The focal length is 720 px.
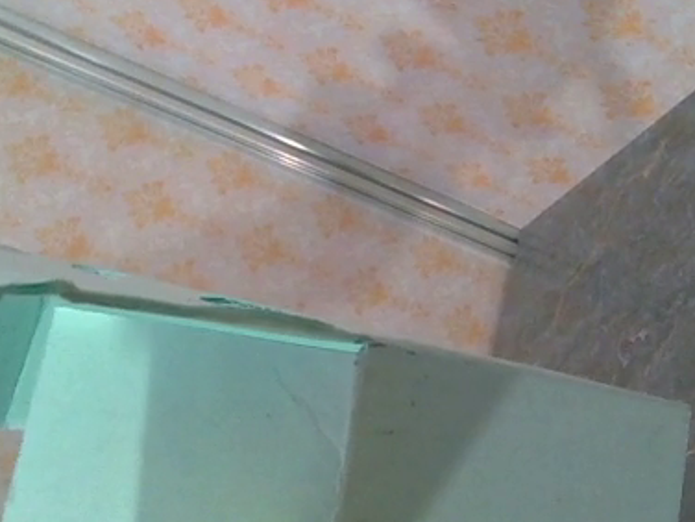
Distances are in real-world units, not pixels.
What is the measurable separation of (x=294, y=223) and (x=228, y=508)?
2.419 ft

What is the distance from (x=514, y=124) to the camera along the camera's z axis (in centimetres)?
70.1

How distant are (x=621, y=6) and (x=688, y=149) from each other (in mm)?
121

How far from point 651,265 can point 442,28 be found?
0.874 ft

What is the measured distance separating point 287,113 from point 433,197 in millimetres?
191

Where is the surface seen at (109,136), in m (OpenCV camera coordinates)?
(-0.250, -0.132, 0.814)

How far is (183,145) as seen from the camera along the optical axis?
82.9 centimetres

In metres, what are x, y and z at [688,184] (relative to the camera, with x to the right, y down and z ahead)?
(0.261, -0.059, 0.528)

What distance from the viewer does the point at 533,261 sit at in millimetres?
784

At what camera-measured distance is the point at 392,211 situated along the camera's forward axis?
0.862 meters

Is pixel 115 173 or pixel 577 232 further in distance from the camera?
pixel 115 173

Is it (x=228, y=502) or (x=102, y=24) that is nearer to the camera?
(x=228, y=502)

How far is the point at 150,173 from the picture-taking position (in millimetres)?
811

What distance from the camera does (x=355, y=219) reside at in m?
0.851

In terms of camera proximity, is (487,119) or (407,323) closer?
(487,119)

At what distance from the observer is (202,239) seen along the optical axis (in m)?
0.800

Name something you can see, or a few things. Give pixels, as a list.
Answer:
- box [488, 454]

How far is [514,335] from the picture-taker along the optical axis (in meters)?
0.757
